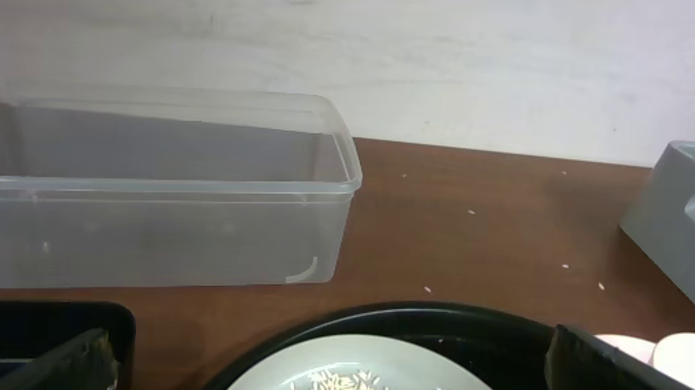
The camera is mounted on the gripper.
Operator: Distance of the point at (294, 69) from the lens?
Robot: About 58.0 centimetres
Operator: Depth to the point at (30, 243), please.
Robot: About 28.9 centimetres
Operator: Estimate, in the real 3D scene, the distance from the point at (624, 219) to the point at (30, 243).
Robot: About 55.1 centimetres
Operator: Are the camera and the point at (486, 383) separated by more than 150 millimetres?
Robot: Yes
